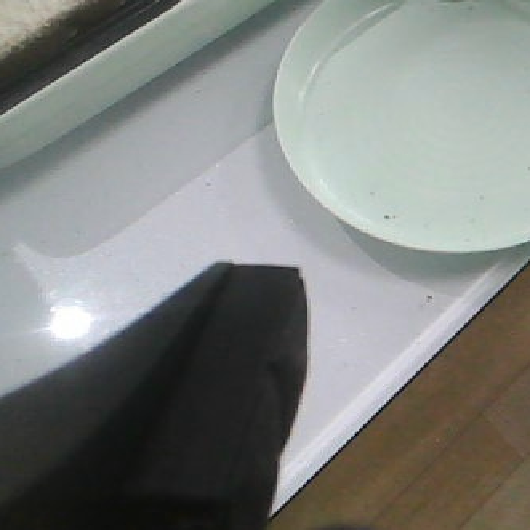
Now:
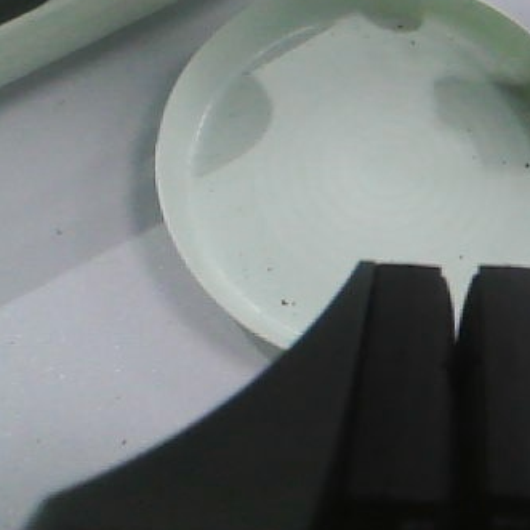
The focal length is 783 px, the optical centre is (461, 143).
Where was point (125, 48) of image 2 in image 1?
[241, 46]
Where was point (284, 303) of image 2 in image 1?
[387, 217]
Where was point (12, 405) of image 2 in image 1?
hidden
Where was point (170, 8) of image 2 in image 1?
[272, 11]
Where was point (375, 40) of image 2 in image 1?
[438, 11]
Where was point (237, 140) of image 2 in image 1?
[335, 100]
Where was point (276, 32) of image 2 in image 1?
[356, 15]
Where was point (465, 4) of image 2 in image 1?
out of view
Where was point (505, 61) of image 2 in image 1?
out of view
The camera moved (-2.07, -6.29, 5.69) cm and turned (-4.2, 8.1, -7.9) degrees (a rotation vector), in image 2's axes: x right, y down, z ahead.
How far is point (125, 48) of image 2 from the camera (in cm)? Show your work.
Match in image 1: (241, 46)
Lens distortion: small
With the camera's turn undone = (241, 46) rotated by (4.2, -8.1, 7.9) degrees = (133, -59)
Parallax in y = -59 − 48 = -107 px
Pixels from centre = -59 − 143 = -202 px
Depth = (focal length × move down − pixels from centre × move ahead) / parallax = (783 × (-6.29) − (-202) × 5.69) / (-107) = (-4925.07 − (-1149.38)) / (-107) = -3775.69 / (-107) = 35.3 cm
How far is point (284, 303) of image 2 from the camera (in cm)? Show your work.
Match in image 1: (387, 217)
Lens distortion: small
With the camera's turn undone = (387, 217) rotated by (4.2, -8.1, 7.9) degrees = (268, 142)
Parallax in y = 142 − 303 = -161 px
Pixels from centre = 142 − 143 = -1 px
Depth = (focal length × move down − pixels from centre × move ahead) / parallax = (783 × (-6.29) − (-1) × 5.69) / (-161) = (-4925.07 − (-5.69)) / (-161) = -4919.38 / (-161) = 30.6 cm
